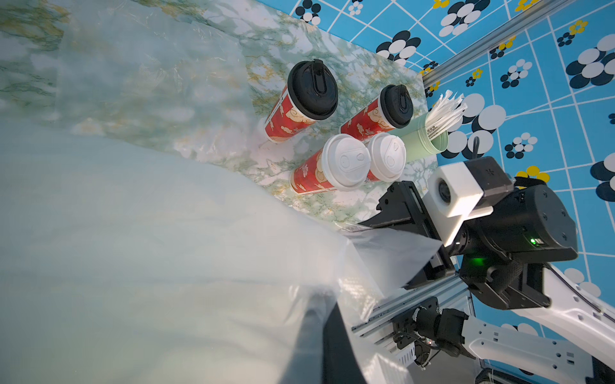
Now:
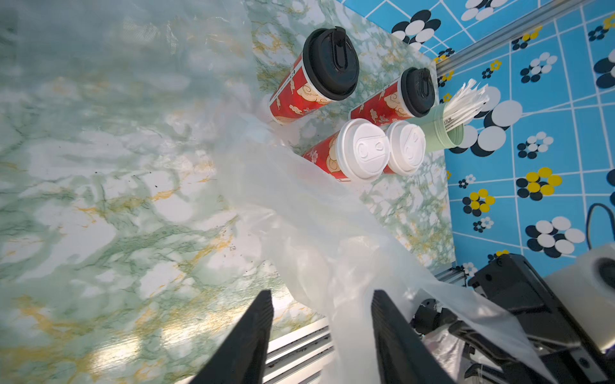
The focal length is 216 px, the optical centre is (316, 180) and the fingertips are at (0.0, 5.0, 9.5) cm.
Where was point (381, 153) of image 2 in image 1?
[362, 162]
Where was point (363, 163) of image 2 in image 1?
[346, 173]
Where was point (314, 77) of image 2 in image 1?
[298, 103]
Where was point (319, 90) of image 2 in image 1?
[303, 113]
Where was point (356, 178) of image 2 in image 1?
[341, 186]
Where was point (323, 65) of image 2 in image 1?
[305, 92]
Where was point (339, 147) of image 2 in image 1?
[324, 160]
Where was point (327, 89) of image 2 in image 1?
[310, 111]
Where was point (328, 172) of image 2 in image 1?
[317, 183]
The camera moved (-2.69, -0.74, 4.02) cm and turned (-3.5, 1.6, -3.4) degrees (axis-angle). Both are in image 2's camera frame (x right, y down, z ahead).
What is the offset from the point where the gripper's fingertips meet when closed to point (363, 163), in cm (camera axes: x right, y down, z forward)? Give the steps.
In image 1: (346, 173)
Lens distortion: small
With the camera's turn undone = (346, 173) rotated by (3.5, -1.6, 3.4) degrees = (341, 161)
Shift in x = 341 - 363 = -22 px
Pixels from centre = 341 - 316 = 25 px
Depth = (focal length × move right - pixels from centre × move ahead) / shift = (216 × (-2.69) - 25 × 4.02) / (-22) = (-581.04 - 100.5) / (-22) = -681.54 / (-22) = 31.0 cm
Right of the camera = (x - centre x) × depth / focal length = (363 - 316) × 31.0 / 216 = 6.7 cm
Down from the camera = (y - centre y) × depth / focal length = (163 - 180) × 31.0 / 216 = -2.4 cm
From the fingertips = (right, down, depth) - fingertips = (6.7, -2.4, 31.0) - (0.0, 5.0, 9.5) = (6.7, -7.4, 21.5) cm
Between the fingers? no
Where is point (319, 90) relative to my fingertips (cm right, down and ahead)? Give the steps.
In image 1: (303, 113)
Lens distortion: small
With the camera's turn undone = (303, 113) rotated by (3.5, -1.6, 3.4) degrees = (301, 97)
Shift in x = 301 - 319 = -18 px
Pixels from centre = 301 - 316 = -15 px
Depth = (focal length × move right - pixels from centre × move ahead) / shift = (216 × (-2.69) - (-15) × 4.02) / (-18) = (-581.04 - (-60.3)) / (-18) = -520.74 / (-18) = 28.9 cm
Right of the camera ≈ 0.3 cm
Down from the camera ≈ -11.4 cm
From the fingertips = (right, down, depth) - fingertips = (0.3, -11.4, 28.9) - (0.0, 5.0, 9.5) = (0.3, -16.4, 19.4) cm
Between the fingers? no
